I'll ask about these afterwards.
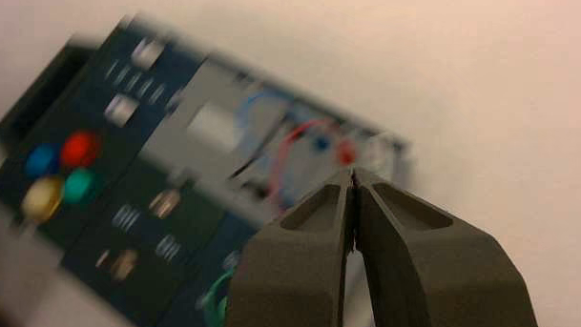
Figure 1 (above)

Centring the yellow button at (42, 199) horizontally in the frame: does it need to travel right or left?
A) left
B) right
B)
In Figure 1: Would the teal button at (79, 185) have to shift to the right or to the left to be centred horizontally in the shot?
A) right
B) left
A)
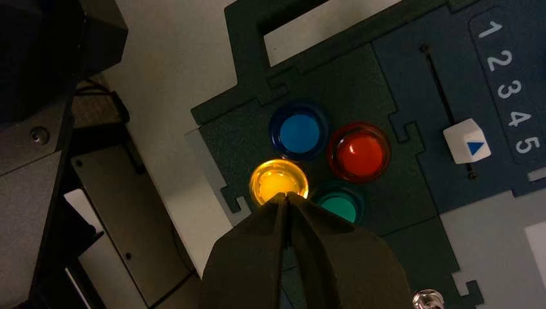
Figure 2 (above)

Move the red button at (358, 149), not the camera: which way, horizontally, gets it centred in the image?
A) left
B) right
A)
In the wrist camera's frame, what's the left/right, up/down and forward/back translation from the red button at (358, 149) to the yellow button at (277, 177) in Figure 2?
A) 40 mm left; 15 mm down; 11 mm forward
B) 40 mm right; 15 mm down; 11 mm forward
A)
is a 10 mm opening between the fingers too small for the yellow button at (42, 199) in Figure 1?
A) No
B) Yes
B)
